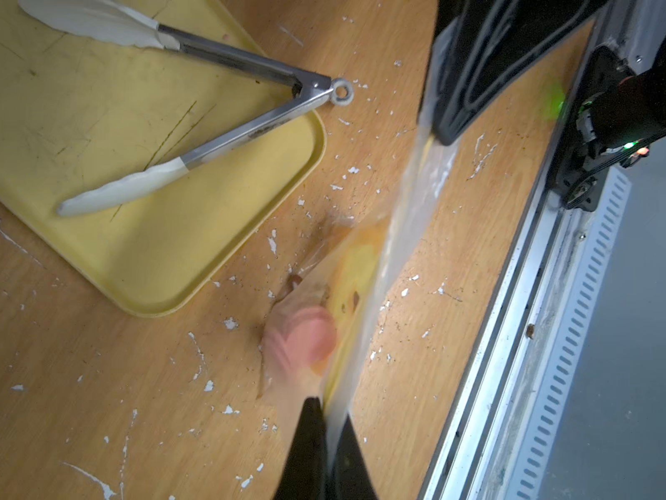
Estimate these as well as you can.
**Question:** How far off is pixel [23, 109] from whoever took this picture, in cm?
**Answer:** 19.9cm

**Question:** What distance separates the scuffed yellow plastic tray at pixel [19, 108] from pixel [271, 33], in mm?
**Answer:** 211mm

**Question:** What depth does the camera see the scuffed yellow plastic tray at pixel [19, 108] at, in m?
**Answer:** 0.199m

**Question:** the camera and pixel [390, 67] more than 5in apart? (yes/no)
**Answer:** Yes

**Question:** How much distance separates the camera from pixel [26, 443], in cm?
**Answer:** 18.8cm

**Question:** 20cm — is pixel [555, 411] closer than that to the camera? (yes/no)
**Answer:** No

